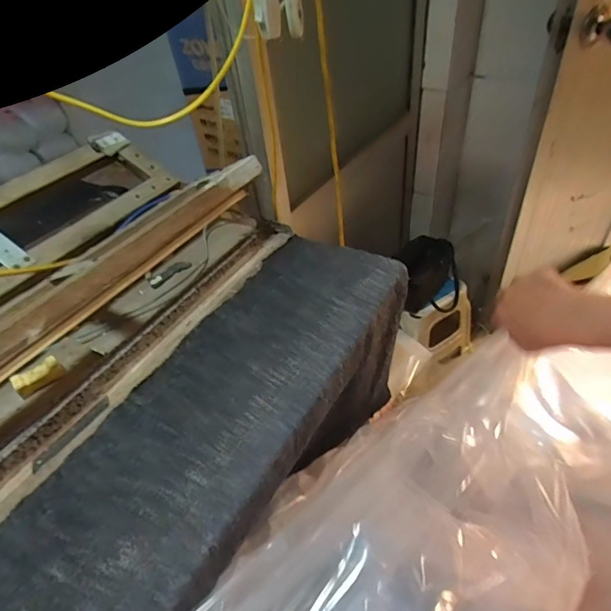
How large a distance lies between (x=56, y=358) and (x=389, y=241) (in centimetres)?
123.6

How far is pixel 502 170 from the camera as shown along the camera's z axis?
1.22 m

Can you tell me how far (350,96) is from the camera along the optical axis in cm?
132.7

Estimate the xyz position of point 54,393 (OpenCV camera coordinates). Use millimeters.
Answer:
(-274, 97, 475)

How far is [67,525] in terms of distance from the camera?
386 mm

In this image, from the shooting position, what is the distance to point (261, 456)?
1.367 feet

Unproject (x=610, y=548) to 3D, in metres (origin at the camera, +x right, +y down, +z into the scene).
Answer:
(0.542, 0.433, 0.725)

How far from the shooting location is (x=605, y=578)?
0.73 meters

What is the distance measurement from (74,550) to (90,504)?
0.04 metres

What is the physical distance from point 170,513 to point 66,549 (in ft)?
0.30

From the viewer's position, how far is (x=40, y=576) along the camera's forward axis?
35.6 cm

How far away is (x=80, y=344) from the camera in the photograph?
0.54 meters

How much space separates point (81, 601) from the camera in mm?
339

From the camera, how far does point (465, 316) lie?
128.0cm

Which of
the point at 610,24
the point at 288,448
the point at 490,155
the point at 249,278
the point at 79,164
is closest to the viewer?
the point at 288,448

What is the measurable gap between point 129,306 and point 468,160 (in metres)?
1.22

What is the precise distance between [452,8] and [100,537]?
51.10 inches

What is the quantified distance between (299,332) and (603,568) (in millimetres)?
724

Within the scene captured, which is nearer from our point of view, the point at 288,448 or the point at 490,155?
the point at 288,448

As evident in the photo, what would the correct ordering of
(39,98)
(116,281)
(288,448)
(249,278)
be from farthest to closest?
(39,98), (249,278), (116,281), (288,448)

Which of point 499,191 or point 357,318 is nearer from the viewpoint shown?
point 357,318

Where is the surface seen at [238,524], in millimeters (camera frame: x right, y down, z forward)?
(-60, 200, 383)

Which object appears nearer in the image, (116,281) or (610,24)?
(116,281)
